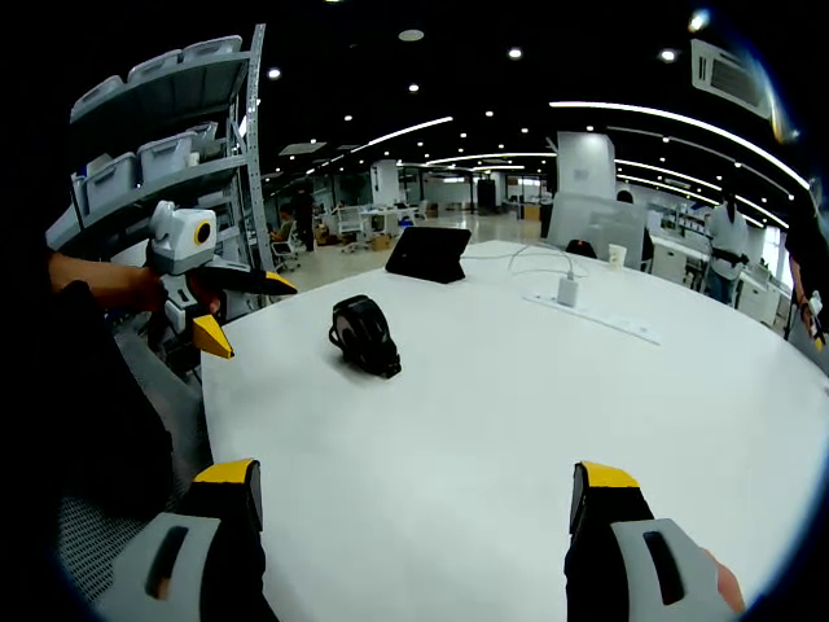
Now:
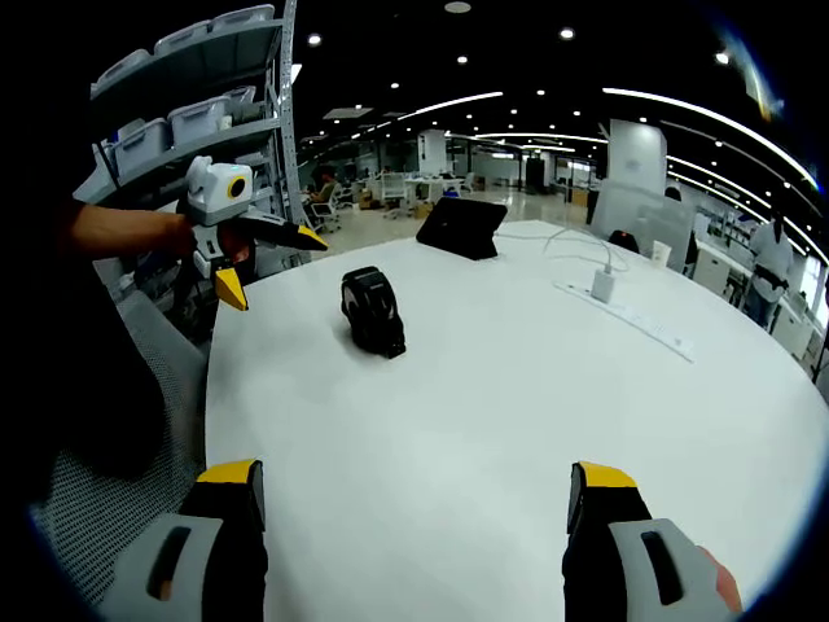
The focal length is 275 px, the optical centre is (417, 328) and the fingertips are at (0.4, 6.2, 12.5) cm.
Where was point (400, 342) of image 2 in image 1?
[395, 362]
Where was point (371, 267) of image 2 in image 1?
[360, 296]
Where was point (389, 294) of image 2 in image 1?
[381, 319]
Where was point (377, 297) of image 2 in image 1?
[371, 322]
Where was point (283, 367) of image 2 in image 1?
[283, 399]
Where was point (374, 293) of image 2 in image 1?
[368, 318]
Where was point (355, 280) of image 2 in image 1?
[349, 308]
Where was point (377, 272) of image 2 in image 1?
[367, 300]
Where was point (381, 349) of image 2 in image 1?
[379, 370]
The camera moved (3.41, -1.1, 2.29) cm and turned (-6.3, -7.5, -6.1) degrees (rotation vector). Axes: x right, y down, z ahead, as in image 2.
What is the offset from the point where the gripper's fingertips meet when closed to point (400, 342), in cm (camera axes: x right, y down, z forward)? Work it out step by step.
Match in image 1: (395, 362)
Lens distortion: small
With the camera's turn undone = (395, 362) rotated by (6.3, 7.5, 6.1) degrees = (429, 331)
Shift in x = 429 - 400 = 29 px
Pixels from centre = 429 - 417 = 12 px
Depth = (focal length * move right - pixels from centre * move ahead) / shift = (275 * 3.41 - 12 * 2.29) / 29 = (937.75 - 27.48) / 29 = 910.27 / 29 = 31.4 cm
Right of the camera = (x - centre x) * depth / focal length = (400 - 417) * 31.4 / 275 = -1.9 cm
Down from the camera = (y - centre y) * depth / focal length = (342 - 328) * 31.4 / 275 = 1.6 cm
From the fingertips = (right, down, depth) - fingertips = (-1.9, 1.6, 31.4) - (0.4, 6.2, 12.5) = (-2.3, -4.6, 18.9) cm
Between the fingers? no
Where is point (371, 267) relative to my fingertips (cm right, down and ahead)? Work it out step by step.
Match in image 1: (360, 296)
Lens distortion: small
With the camera's turn undone = (360, 296) rotated by (6.3, 7.5, 6.1) degrees = (401, 262)
Shift in x = 401 - 371 = 30 px
Pixels from centre = 401 - 417 = -16 px
Depth = (focal length * move right - pixels from centre * move ahead) / shift = (275 * 3.41 - (-16) * 2.29) / 30 = (937.75 - (-36.64)) / 30 = 974.39 / 30 = 32.5 cm
Right of the camera: about -5.7 cm
Down from the camera: about -7.4 cm
From the fingertips = (right, down, depth) - fingertips = (-5.7, -7.4, 32.5) - (0.4, 6.2, 12.5) = (-6.1, -13.6, 20.0) cm
Between the fingers? no
